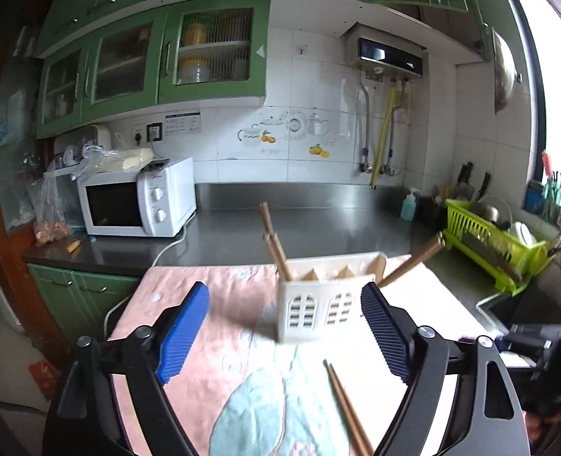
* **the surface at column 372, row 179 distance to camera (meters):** 1.11
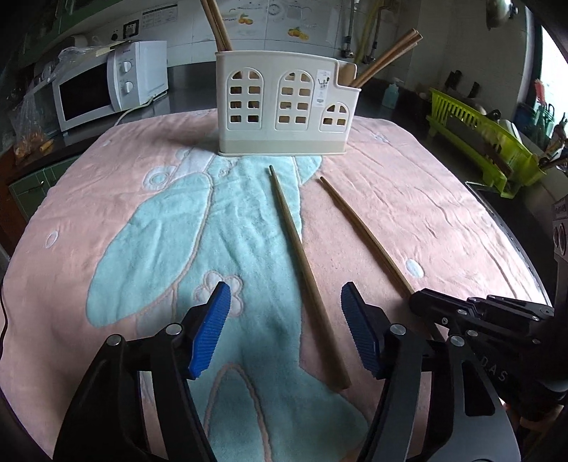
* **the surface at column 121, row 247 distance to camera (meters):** 0.16
